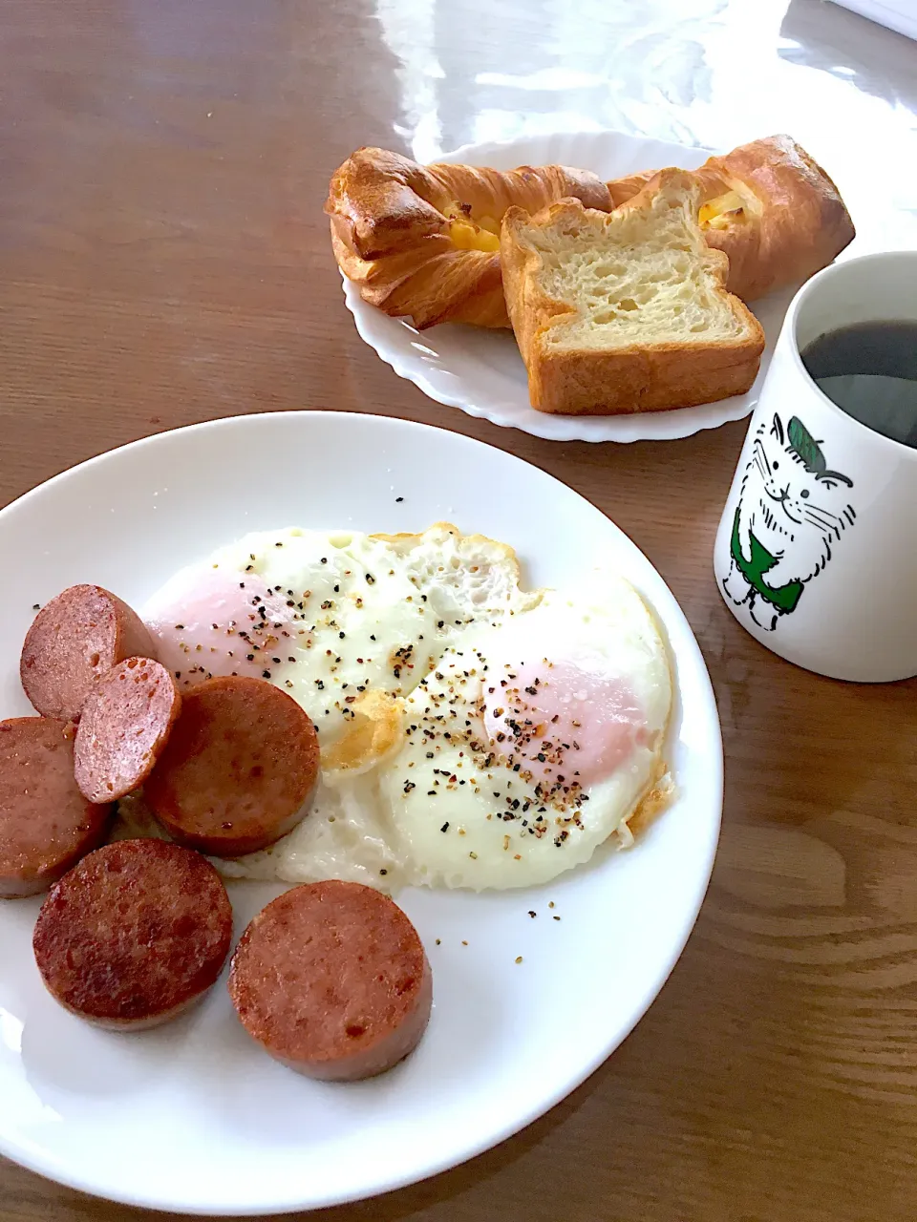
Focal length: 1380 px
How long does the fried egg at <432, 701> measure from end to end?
Best guess, 156 mm.
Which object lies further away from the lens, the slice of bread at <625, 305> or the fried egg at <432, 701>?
Farther: the slice of bread
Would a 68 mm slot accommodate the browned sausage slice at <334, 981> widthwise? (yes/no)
Yes
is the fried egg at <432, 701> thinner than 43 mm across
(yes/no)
No
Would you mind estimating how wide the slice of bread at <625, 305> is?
I'd put it at 94 mm.
